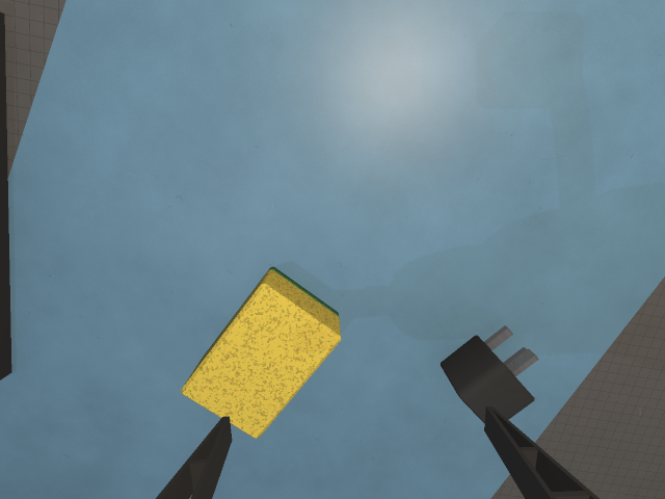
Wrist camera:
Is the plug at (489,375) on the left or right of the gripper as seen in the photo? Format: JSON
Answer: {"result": "right"}
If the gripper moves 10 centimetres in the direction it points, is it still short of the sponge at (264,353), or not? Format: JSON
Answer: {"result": false}
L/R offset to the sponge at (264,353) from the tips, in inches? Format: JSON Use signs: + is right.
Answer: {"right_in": -2.0}
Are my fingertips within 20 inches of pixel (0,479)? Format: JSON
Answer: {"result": true}
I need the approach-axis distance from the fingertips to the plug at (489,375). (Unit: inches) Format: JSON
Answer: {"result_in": 2.4}
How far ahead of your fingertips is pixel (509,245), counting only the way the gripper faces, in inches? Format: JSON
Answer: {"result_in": 3.9}
